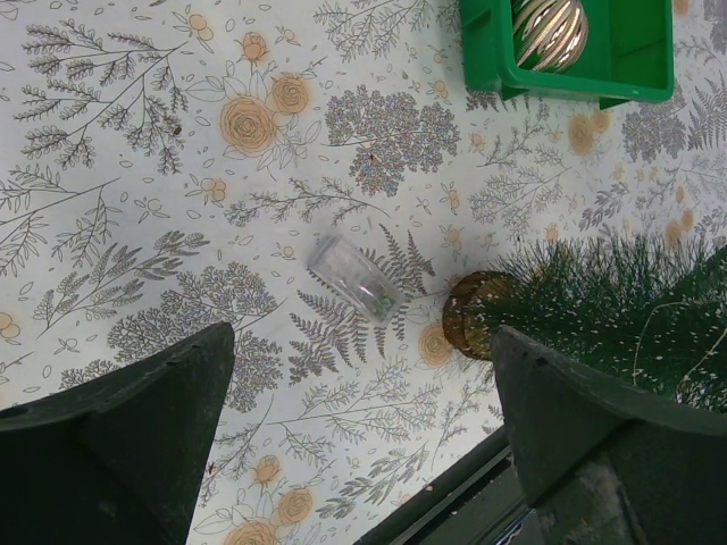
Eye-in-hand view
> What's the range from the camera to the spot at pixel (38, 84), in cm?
It's about 25.2 cm away.
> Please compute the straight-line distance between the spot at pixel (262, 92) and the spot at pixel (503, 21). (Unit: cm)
Around 19.4 cm, point to point.
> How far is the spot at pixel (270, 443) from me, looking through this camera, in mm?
Its depth is about 325 mm.
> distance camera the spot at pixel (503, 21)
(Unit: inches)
Close to 13.4 in.
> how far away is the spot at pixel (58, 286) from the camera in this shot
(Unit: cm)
About 25.9 cm from the camera.
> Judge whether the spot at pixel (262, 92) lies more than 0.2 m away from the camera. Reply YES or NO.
YES.
